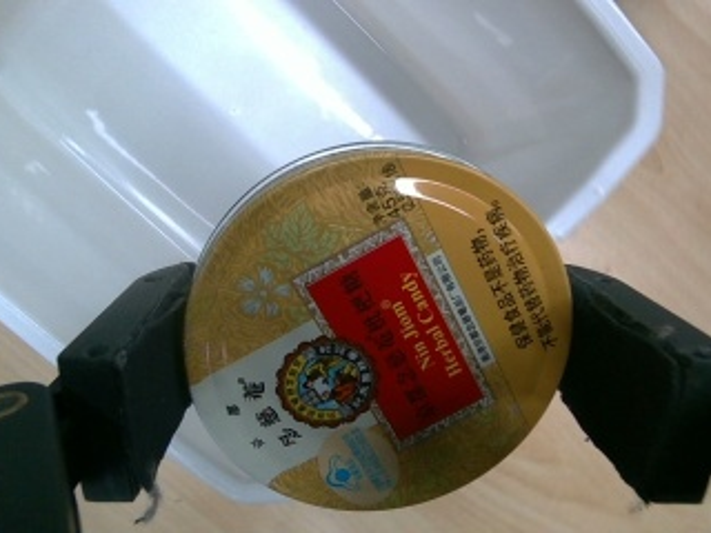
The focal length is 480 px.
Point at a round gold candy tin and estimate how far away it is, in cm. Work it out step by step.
Position in the image: (381, 309)
Edge pixels: (187, 326), (569, 326)
Span in pixels = 569 - 187 = 382 px
Physical span: about 5.9 cm
Distance from the camera = focal length * physical span / span in pixels = 480 * 5.9 / 382 = 7.4 cm
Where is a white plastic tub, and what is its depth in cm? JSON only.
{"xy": [76, 123], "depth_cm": 24.7}
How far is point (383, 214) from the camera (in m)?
0.068
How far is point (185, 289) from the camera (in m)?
0.083
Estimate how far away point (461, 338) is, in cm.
7.4
